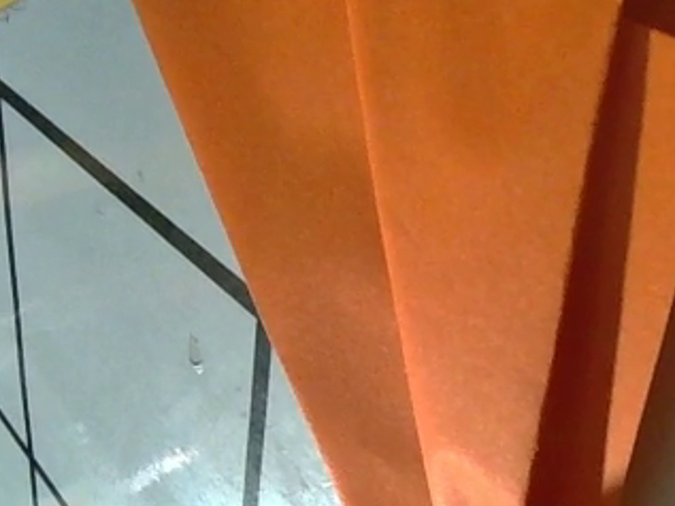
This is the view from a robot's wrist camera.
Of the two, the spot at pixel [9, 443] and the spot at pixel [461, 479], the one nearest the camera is the spot at pixel [461, 479].
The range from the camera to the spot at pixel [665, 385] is 2.6 inches.
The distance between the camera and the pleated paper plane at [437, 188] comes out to 3.1 inches.
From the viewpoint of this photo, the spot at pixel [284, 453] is 4.8 inches away.
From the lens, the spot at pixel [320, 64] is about 3.6 inches away.
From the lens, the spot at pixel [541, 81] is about 2.7 inches away.
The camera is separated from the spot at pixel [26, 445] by 9.1 inches.
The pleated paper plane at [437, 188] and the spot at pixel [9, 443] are 8.0 inches apart.
